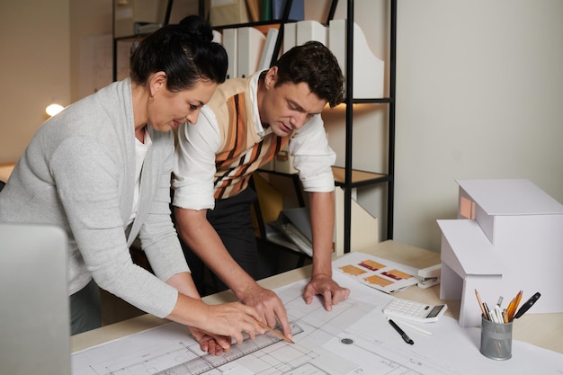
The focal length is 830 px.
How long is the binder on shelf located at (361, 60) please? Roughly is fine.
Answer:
1 foot
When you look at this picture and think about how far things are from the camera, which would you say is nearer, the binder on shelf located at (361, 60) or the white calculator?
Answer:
The white calculator
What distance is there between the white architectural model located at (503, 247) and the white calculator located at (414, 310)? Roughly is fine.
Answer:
1 foot
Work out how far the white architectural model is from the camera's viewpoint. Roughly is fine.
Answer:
8 feet
